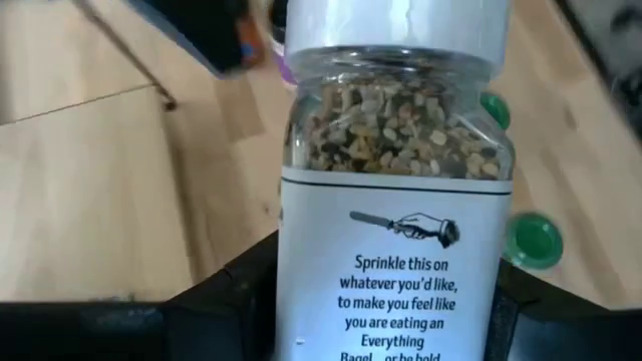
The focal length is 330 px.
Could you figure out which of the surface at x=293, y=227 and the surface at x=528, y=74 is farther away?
the surface at x=528, y=74
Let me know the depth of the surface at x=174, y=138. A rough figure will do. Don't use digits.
thirty-nine centimetres
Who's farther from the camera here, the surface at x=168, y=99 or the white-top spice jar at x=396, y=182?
the surface at x=168, y=99
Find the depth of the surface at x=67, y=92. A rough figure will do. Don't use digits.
forty-one centimetres
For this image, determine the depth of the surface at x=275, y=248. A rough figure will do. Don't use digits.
nine centimetres
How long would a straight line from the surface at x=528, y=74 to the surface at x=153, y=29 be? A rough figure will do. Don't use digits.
forty-nine centimetres
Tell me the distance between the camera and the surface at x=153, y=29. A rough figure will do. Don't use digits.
forty-three centimetres
